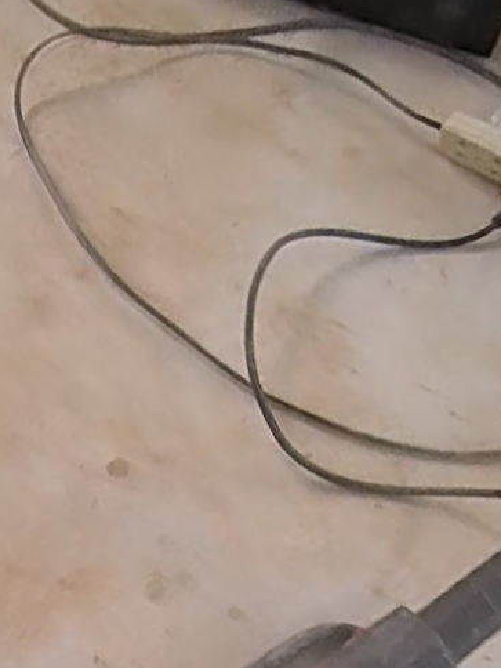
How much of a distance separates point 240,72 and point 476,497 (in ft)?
1.508

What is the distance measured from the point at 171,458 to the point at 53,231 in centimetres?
23.3

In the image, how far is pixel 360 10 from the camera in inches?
33.72

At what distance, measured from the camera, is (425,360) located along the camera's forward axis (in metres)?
0.676

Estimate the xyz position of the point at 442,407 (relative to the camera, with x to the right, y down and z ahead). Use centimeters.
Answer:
(14.6, 5.7, 65.7)

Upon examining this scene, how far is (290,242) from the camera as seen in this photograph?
2.313 ft

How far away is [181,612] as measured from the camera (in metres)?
0.562

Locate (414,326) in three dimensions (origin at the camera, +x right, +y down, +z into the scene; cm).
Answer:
(13.1, -0.6, 69.2)

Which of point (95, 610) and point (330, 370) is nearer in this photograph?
point (95, 610)

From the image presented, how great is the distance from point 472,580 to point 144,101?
1.742 feet

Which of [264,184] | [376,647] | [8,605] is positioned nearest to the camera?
[376,647]

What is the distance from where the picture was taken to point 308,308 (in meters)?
0.701

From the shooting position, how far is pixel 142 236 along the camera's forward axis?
0.723m

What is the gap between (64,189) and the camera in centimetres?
74.3

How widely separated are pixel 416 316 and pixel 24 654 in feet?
1.288

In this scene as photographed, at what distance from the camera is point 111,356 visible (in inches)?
25.75

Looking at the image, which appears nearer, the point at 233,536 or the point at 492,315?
the point at 233,536

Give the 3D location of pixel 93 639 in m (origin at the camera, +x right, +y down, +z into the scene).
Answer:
(-0.104, 0.202, 0.548)

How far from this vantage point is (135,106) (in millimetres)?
797

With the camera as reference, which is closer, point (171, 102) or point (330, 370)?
point (330, 370)

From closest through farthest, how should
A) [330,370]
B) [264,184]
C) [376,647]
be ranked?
[376,647], [330,370], [264,184]

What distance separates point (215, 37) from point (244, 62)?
46 mm

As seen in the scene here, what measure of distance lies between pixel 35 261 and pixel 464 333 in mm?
355
